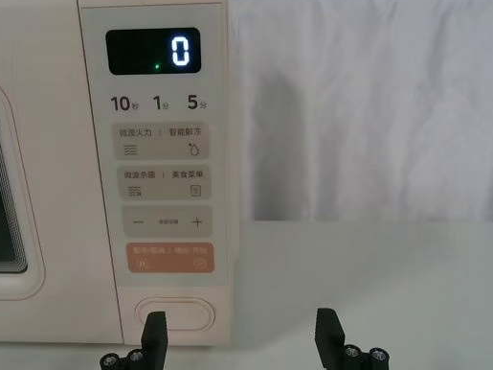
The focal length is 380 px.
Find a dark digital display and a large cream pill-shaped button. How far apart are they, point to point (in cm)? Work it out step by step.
Dark digital display: at (169, 50), depth ≈ 20.9 cm
Large cream pill-shaped button: at (189, 313), depth ≈ 27.1 cm
Difference in the image plane ≈ 16.6 cm
Depth difference = 27.1 − 20.9 = 6.2 cm
Total distance = √(difference in the image plane² + depth difference²) = √(16.6² + 6.2²) = 17.7 cm
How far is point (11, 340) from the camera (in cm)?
29.0
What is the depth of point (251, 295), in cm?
36.2
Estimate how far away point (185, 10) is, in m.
0.202
